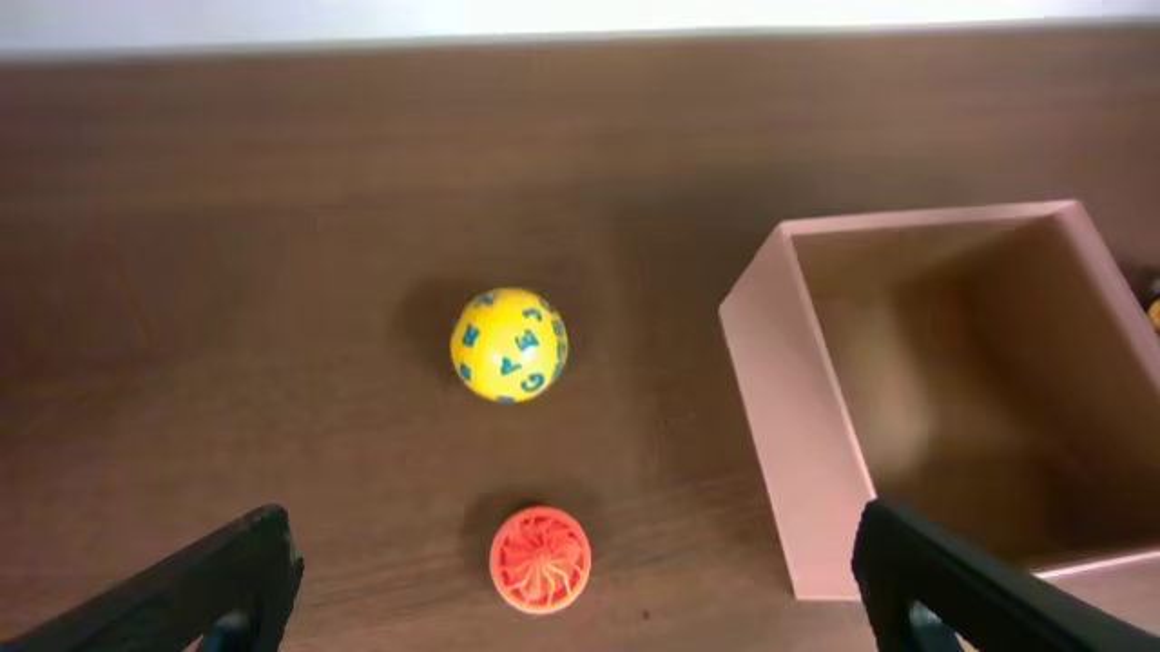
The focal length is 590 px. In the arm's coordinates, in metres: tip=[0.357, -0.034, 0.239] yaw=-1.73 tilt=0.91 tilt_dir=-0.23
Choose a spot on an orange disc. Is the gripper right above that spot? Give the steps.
Orange disc: at (541, 556)
Going straight down, the gripper lands at: (540, 585)
Error right in the picture ≈ 0.000 m
Error up in the picture ≈ 0.013 m
Picture right, in the arm's axes = (cos(yaw), sin(yaw)) = (cos(-1.73), sin(-1.73)) = (-0.159, -0.987)
Picture up, in the arm's axes = (-sin(yaw), cos(yaw)) = (0.987, -0.159)
Move = error right × picture right + error up × picture up = 0.000 × (-0.159, -0.987) + 0.013 × (0.987, -0.159) = (0.013, -0.002) m
New position = tip + move = (0.357, -0.034) + (0.013, -0.002) = (0.370, -0.036) m
Distance to move = √(0.013² + (-0.002)²) = 0.013 m
Lined up (within 0.02 m)? 0.013 < 0.02, so yes
